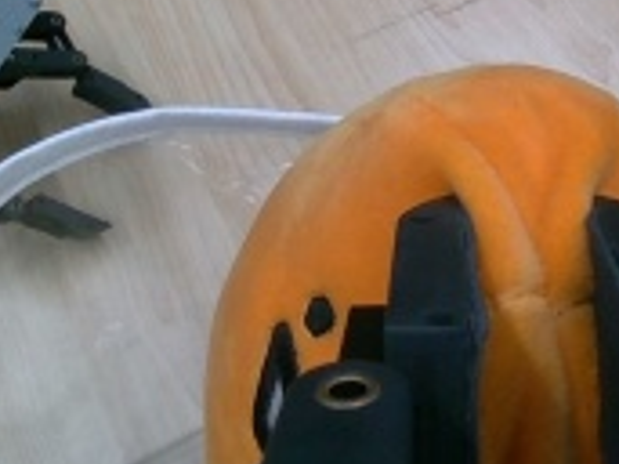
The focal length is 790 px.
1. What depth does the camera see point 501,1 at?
Its depth is about 49 cm.
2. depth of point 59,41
Roughly 44 cm.
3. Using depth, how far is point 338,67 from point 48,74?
Straight line: 16 cm.
